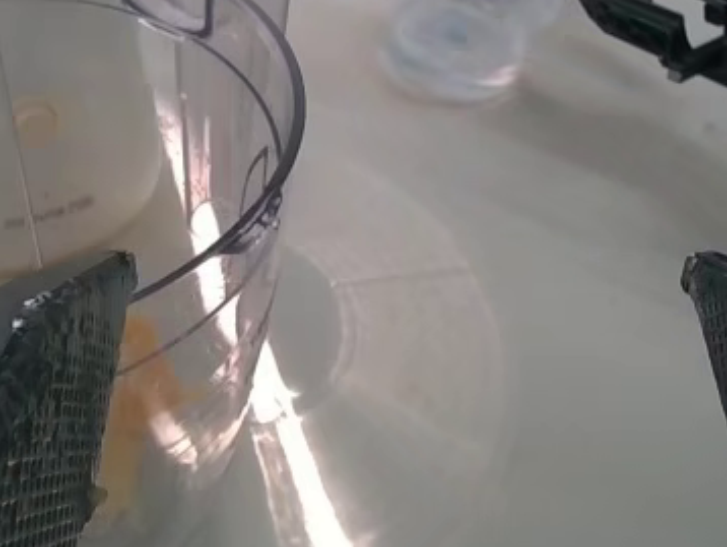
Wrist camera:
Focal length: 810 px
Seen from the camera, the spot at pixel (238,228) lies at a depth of 0.136 m.
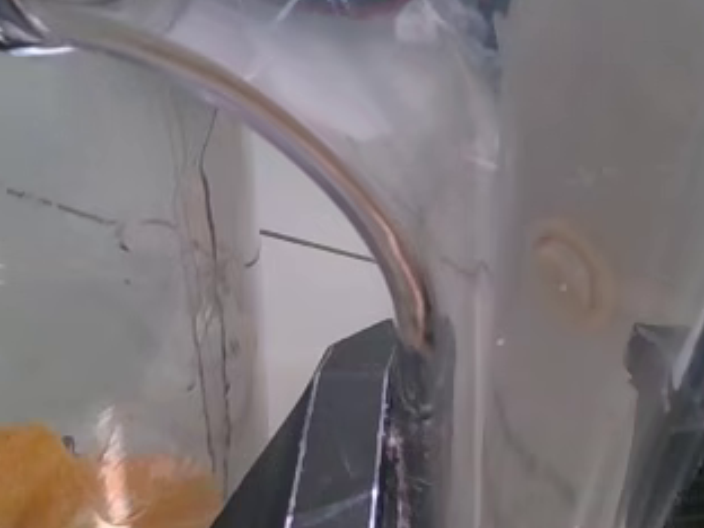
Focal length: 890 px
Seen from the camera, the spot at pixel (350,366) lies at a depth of 0.077 m.
